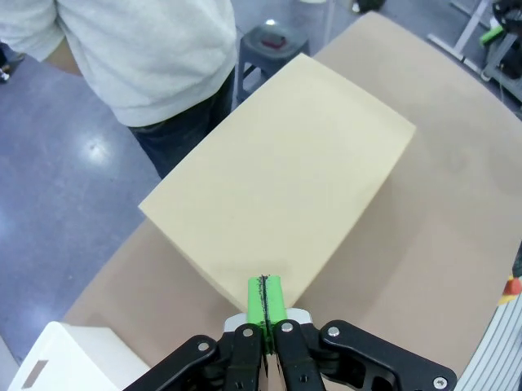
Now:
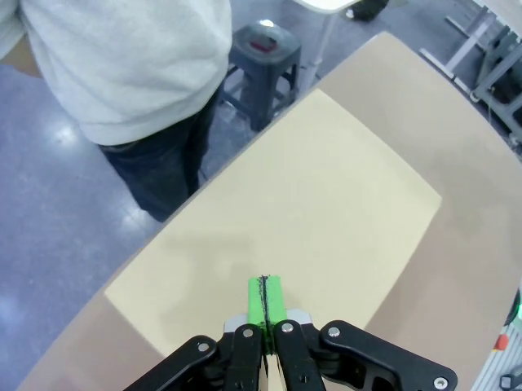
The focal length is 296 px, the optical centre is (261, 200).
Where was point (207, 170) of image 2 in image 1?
hidden
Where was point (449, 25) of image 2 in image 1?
[454, 9]
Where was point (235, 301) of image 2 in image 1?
[242, 204]
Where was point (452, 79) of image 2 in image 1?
[461, 60]
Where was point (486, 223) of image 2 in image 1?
[481, 166]
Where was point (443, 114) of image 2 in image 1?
[430, 75]
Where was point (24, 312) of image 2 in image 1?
[63, 307]
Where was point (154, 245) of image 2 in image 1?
[180, 168]
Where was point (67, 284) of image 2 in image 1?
hidden
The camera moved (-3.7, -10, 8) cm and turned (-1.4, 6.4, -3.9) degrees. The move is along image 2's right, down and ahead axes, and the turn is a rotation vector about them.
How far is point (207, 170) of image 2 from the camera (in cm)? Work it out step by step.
In image 1: hidden, so can't triangulate
Depth ≈ 140.3 cm
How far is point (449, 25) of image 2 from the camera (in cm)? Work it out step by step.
In image 1: (454, 9)
Lens distortion: too large to triangulate
Depth ≈ 210.3 cm
